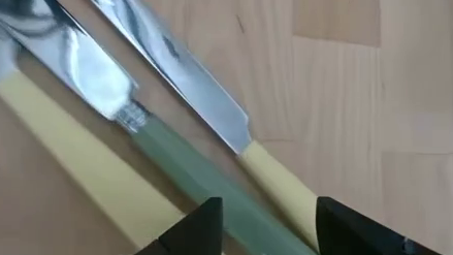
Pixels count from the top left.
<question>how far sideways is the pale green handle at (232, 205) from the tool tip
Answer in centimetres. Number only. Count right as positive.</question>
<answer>-1.2</answer>
